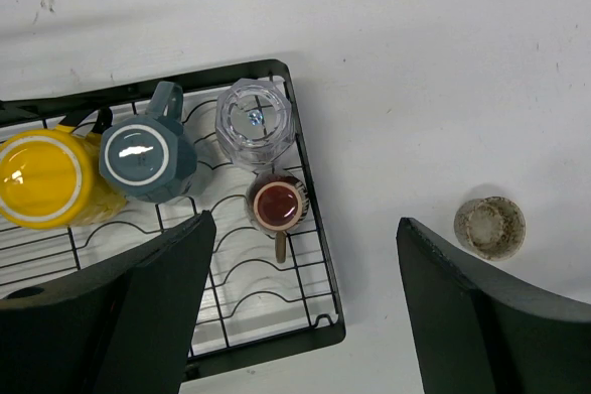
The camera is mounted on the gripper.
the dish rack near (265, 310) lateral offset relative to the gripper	5.8 centimetres to the left
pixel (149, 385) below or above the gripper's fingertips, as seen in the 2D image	below
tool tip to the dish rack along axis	8.4 centimetres
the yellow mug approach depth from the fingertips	11.1 centimetres
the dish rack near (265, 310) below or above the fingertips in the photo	below
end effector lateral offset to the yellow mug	21.2 centimetres to the left
